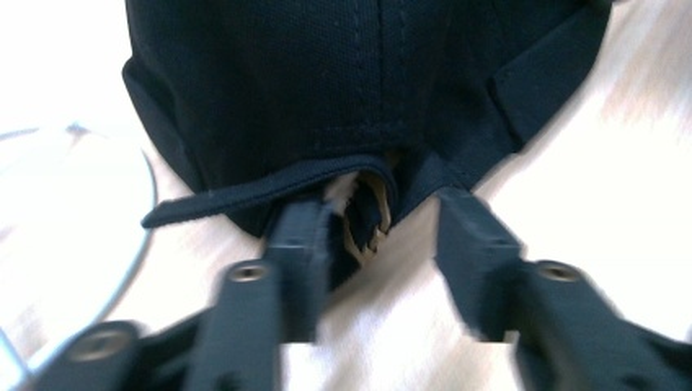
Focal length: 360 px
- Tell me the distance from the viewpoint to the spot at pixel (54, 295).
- 137 mm
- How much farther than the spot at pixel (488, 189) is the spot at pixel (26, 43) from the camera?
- 73 mm
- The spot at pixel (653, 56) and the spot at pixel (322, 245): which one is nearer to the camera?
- The spot at pixel (322, 245)
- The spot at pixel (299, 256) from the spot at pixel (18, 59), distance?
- 255 mm
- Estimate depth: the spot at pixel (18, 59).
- 213 mm
